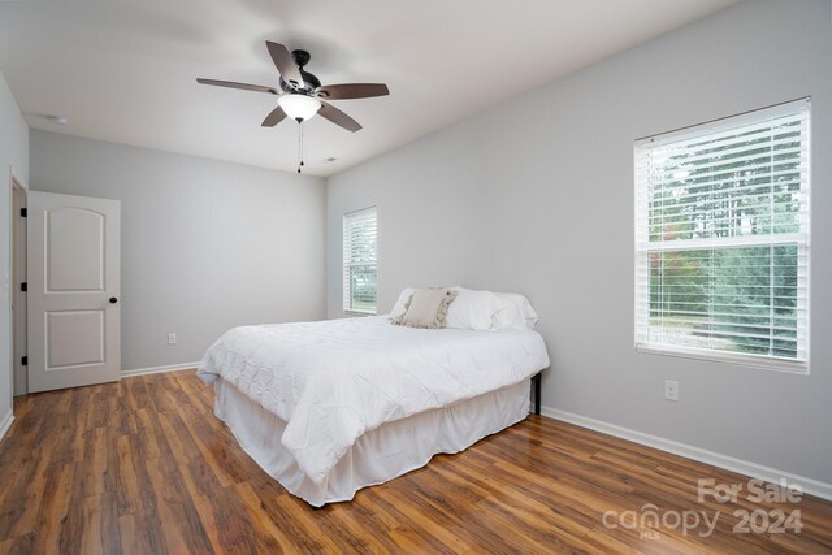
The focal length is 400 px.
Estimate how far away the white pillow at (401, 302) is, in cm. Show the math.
Endpoints: (410, 287), (393, 320)
Real size ~ 37.0 cm
Size in pixels = sqrt((410 - 393)**2 + (320 - 287)**2) = 37 px
Depth = focal length * real size / size in pixels = 400 * 37.0 / 37 = 400.0 cm
